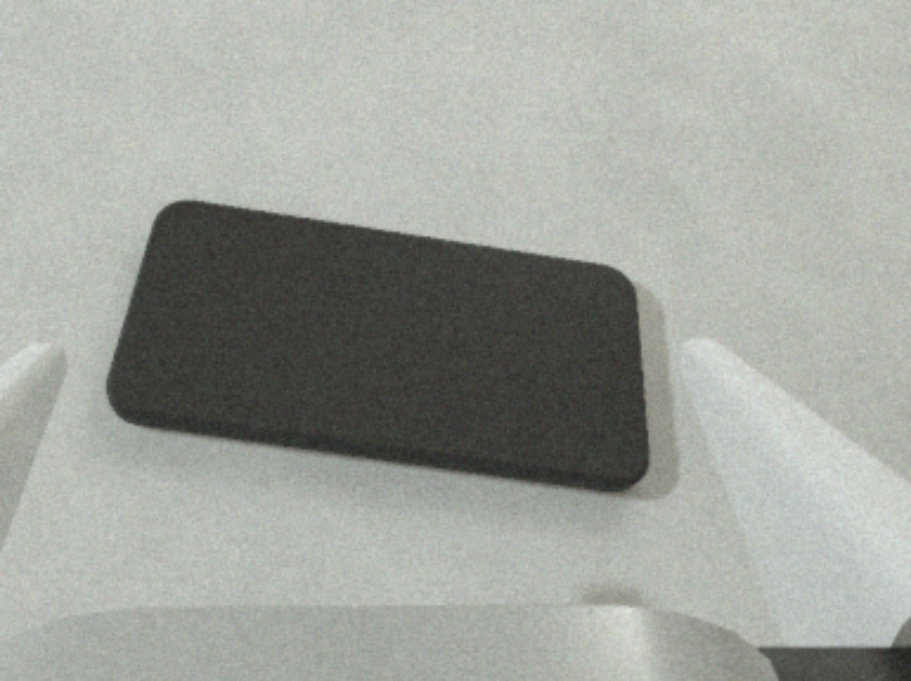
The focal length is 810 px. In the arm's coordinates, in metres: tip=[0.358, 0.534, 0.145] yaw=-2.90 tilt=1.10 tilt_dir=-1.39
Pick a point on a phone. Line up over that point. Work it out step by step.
Phone: pixel (384, 348)
Going straight down, the gripper lands at: (330, 498)
Offset right in the image ≈ 0.013 m
Offset up in the image ≈ 0.042 m
Image right, in the arm's axes = (cos(yaw), sin(yaw)) = (cos(-2.90), sin(-2.90)) = (-0.971, -0.239)
Image up, in the arm's axes = (-sin(yaw), cos(yaw)) = (0.239, -0.971)
Move = offset right × image right + offset up × image up = 0.013 × (-0.971, -0.239) + 0.042 × (0.239, -0.971) = (-0.003, -0.044) m
Goal = tip + move = (0.358, 0.534) + (-0.003, -0.044) = (0.355, 0.490) m
Length of the move = √((-0.003)² + (-0.044)²) = 0.044 m
Lined up already (within 0.02 m)? 0.044 ≥ 0.02, so no
